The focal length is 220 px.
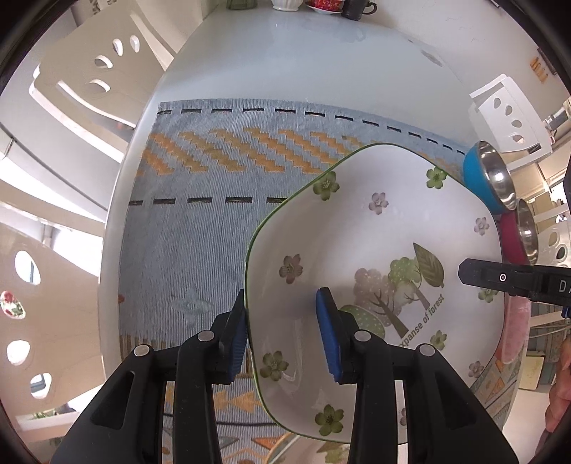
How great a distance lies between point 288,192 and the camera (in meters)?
0.214

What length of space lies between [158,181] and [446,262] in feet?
0.902

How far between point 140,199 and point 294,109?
0.697 ft

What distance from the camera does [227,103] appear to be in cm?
23.3

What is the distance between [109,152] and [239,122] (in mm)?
268

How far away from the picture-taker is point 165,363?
0.062 metres

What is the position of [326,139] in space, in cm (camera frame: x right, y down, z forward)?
(5.1, -11.7, 23.6)

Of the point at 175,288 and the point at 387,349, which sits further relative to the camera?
the point at 175,288

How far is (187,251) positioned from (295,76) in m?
0.287

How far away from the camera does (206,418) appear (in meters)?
0.040

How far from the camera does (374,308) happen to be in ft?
0.406

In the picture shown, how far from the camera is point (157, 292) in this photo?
17.8 cm

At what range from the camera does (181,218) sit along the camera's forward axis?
0.197m

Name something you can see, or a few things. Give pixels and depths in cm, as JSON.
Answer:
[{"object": "white table", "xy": [303, 61], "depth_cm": 27.8}, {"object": "blue-grey placemat", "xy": [200, 221], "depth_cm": 19.8}, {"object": "square white plate", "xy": [375, 257], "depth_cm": 12.9}]

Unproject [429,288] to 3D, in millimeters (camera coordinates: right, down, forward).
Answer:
(103, 36, 127)

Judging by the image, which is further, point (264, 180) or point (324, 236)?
point (264, 180)

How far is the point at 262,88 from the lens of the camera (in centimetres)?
24.9

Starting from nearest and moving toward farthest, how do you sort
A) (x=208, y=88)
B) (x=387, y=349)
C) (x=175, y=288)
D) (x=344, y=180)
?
1. (x=387, y=349)
2. (x=344, y=180)
3. (x=175, y=288)
4. (x=208, y=88)
